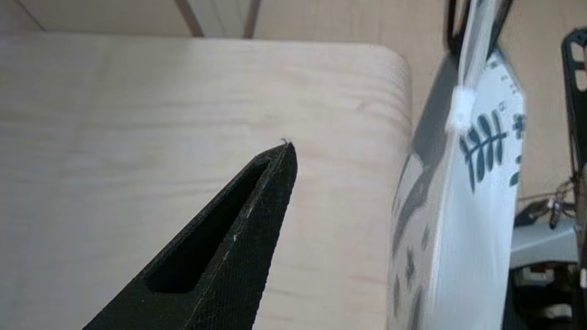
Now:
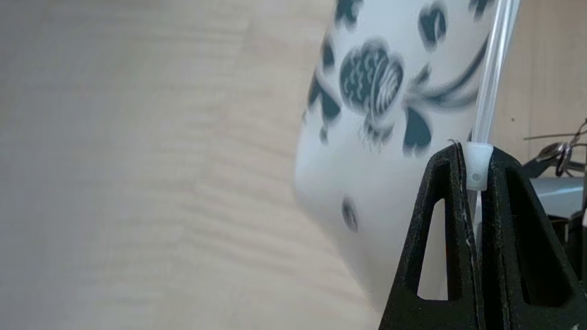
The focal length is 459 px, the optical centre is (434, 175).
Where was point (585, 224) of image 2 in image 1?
[584, 285]
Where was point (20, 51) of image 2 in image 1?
[34, 230]
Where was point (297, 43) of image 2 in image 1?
hidden
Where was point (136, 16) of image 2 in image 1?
[136, 177]
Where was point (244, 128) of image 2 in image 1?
hidden
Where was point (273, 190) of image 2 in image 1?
out of view
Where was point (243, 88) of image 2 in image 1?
hidden
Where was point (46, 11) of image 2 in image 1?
[55, 186]
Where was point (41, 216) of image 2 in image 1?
out of view
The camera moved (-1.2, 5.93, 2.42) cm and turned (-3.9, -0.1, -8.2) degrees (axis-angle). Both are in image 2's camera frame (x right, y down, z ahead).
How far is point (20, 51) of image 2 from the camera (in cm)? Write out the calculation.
Same point in image 1: (34, 230)
Lens distortion: too large to triangulate
Estimated depth ~ 30.3 cm
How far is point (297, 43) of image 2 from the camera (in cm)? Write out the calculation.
Same point in image 1: hidden, so can't triangulate
Estimated depth ~ 34.0 cm
